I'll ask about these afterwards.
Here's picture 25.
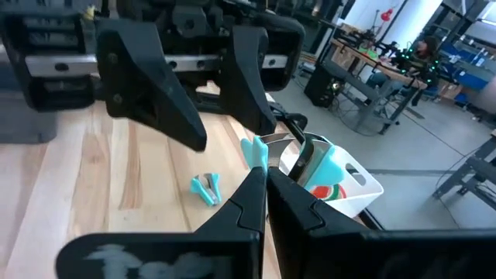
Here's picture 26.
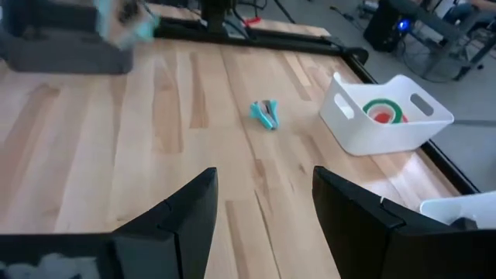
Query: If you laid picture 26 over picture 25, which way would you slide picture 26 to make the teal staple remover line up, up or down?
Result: Down.
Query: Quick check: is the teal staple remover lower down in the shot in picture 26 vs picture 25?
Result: No.
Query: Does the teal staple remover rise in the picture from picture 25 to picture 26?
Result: Yes.
